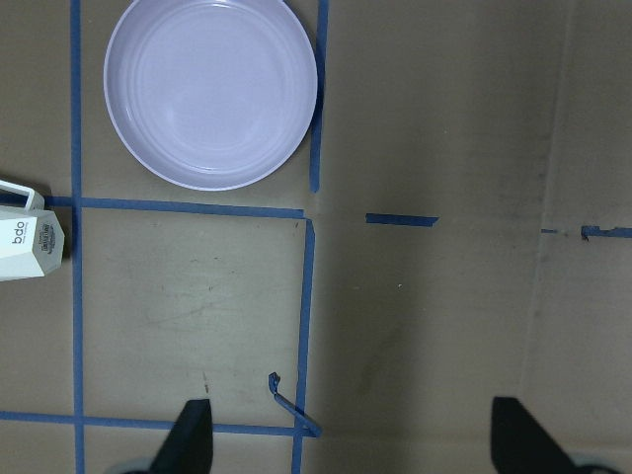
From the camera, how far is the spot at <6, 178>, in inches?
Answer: 18.4 inches
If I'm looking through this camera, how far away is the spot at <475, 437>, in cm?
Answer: 50.8 centimetres
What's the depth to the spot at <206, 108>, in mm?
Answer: 451 millimetres
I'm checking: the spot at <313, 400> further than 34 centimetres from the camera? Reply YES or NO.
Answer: YES
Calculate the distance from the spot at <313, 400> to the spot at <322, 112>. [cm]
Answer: 30.8 centimetres
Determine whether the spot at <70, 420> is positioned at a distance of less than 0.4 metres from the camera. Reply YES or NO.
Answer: NO
